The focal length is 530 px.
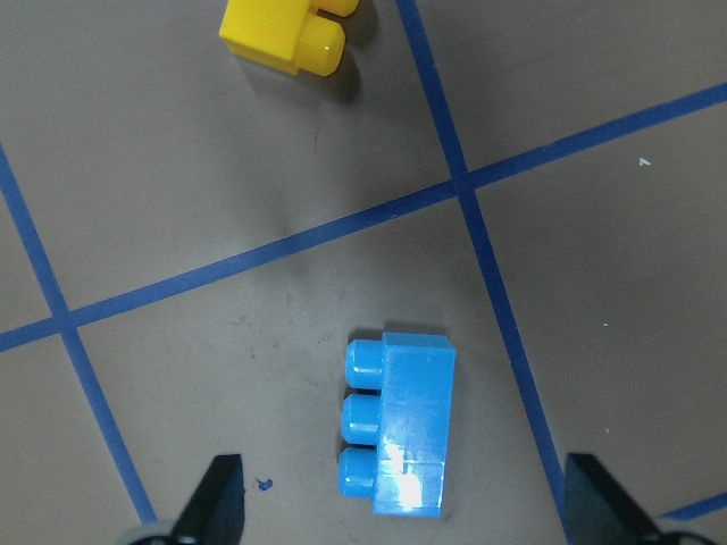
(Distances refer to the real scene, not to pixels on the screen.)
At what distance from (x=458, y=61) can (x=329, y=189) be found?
9.8cm

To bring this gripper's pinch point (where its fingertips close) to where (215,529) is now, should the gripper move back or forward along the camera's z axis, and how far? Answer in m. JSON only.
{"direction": "back", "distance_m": 0.041}

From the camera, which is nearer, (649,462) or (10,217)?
(10,217)

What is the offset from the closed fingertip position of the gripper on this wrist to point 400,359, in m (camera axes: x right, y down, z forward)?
(0.005, -0.014, 0.113)

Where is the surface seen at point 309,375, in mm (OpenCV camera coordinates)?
(-33, 58, 306)

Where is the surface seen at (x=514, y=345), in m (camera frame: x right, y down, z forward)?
(0.085, 0.041, 0.305)

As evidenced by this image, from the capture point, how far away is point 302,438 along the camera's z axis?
310 millimetres

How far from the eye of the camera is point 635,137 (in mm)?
293

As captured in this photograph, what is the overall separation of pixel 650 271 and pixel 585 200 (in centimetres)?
5.7

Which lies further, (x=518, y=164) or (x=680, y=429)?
(x=680, y=429)

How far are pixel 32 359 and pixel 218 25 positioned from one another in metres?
0.21

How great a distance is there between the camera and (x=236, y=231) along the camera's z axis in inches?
11.56

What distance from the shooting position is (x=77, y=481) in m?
0.31

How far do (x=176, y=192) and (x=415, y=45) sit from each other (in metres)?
0.15

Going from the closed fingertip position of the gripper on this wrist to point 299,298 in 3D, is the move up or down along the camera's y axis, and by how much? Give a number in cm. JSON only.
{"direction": "up", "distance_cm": 4.4}

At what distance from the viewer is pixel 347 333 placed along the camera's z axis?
30.3 cm

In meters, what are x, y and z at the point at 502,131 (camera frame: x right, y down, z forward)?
(0.075, -0.079, 0.291)

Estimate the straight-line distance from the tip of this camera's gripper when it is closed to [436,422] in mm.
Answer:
122

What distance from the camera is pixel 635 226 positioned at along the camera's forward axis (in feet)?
0.98

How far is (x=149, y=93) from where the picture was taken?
28.3cm

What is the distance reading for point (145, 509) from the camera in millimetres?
312

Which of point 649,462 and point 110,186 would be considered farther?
point 649,462

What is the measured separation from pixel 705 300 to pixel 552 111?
0.468 feet

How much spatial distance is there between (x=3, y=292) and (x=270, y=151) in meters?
0.17

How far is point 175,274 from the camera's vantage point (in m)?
0.29
